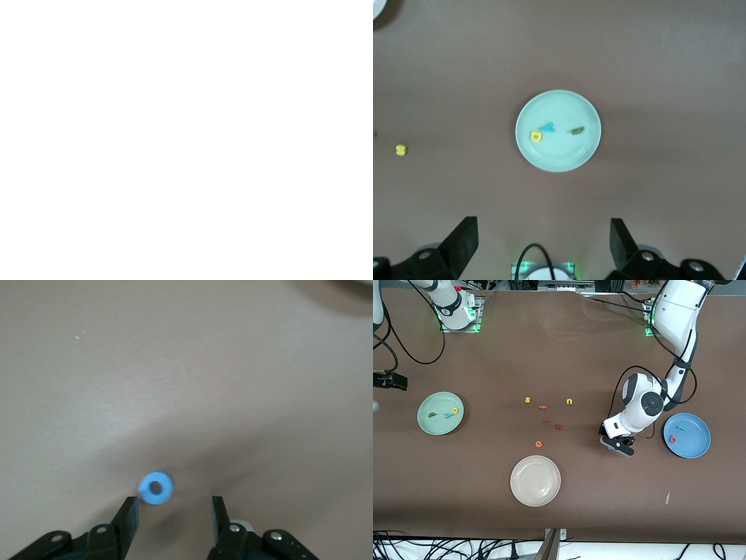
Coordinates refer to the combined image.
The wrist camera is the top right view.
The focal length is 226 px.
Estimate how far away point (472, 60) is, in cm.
48.0
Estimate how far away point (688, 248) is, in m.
0.710
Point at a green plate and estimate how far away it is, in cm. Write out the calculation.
Position in the image: (582, 152)
Opposite edges: (515, 131), (601, 131)
Apparent span = 601 − 515 = 86 px
Real span ≈ 19.9 cm
Depth = focal length × real span ÷ apparent span = 226 × 19.9 ÷ 86 = 52.3 cm
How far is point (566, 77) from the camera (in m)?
0.505
